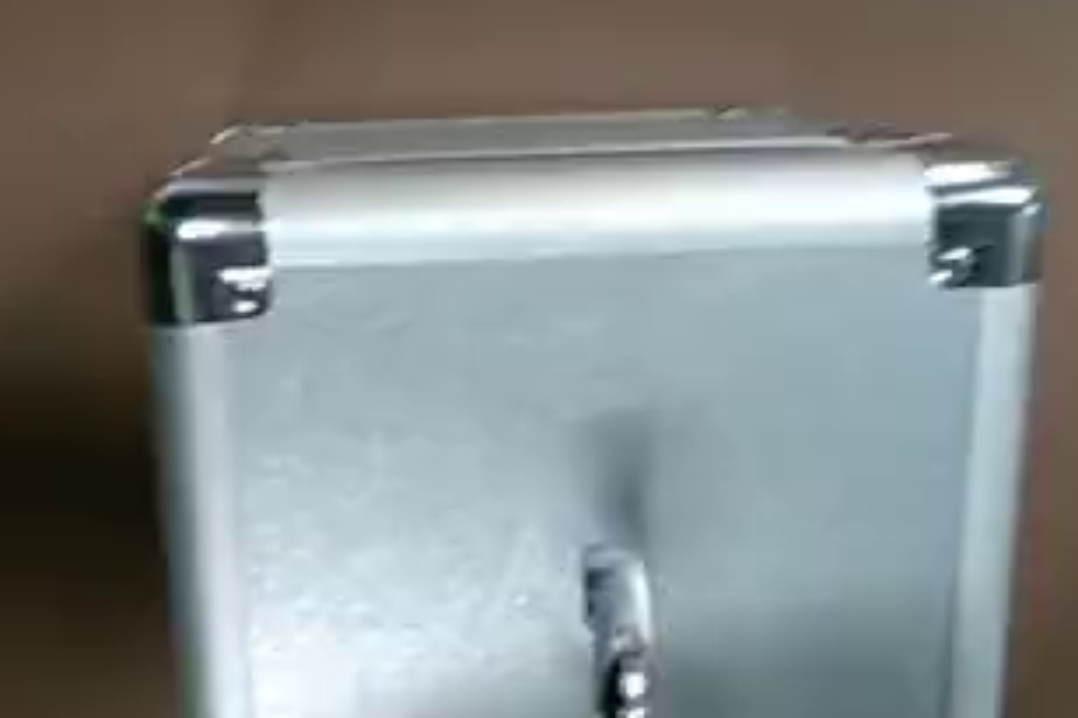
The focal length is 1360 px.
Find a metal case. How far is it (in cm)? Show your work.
Location: (488, 366)
Edge pixels: (191, 690), (999, 663)
Span in the image = sqrt((999 - 191)^2 + (690 - 663)^2) = 808 px
True span ≈ 15.2 cm
Depth = focal length * true span / span in the image = 1360 * 15.2 / 808 = 25.6 cm
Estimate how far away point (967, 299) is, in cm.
23.5
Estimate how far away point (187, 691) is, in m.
0.251
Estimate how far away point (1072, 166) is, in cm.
38.8
